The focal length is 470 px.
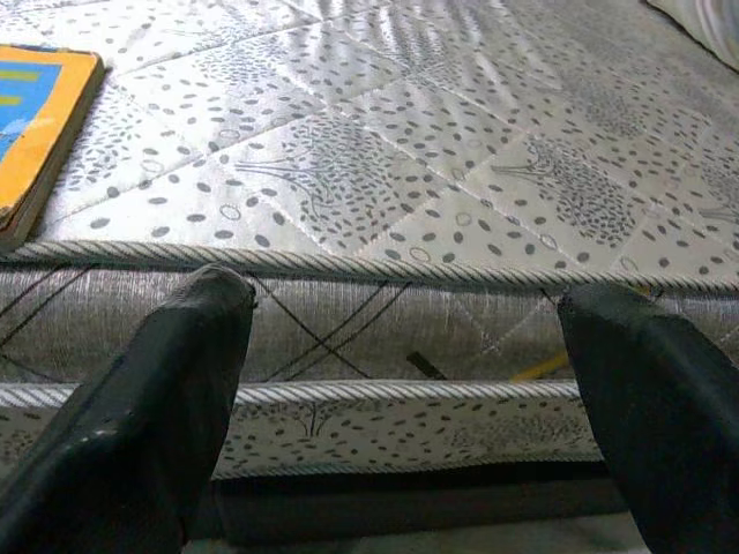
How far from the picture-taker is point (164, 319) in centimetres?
7.1

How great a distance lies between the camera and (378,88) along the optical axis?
1.168 ft

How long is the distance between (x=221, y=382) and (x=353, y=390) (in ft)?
0.572

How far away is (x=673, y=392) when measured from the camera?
2.60 inches

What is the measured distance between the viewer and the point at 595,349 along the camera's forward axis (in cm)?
8.8

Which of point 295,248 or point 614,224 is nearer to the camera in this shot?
point 295,248

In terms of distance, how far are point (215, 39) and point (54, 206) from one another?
0.202 meters

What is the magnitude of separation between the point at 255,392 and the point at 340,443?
9.6 centimetres

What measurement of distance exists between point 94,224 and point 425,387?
0.604 ft

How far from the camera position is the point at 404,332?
9.51 inches

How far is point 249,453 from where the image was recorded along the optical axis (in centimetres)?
30.2

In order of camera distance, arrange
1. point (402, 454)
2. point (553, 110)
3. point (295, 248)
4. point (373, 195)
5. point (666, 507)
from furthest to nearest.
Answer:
point (553, 110) → point (402, 454) → point (373, 195) → point (295, 248) → point (666, 507)

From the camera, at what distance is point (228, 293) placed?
8.9 centimetres

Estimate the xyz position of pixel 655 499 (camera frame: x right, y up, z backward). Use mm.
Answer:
(43, -35, -71)

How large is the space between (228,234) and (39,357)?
9.9 centimetres

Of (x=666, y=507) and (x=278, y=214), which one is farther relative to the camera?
(x=278, y=214)

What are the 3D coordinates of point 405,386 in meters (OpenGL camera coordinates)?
(0.020, -0.062, -0.255)

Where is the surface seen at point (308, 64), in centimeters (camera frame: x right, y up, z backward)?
(-4.6, 15.8, -36.0)

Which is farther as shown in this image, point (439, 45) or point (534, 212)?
point (439, 45)

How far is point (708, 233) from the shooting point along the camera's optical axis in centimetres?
31.3

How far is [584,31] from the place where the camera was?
1.802 feet

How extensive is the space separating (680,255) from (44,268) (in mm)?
345

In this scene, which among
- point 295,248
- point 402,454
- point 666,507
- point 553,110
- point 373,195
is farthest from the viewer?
point 553,110
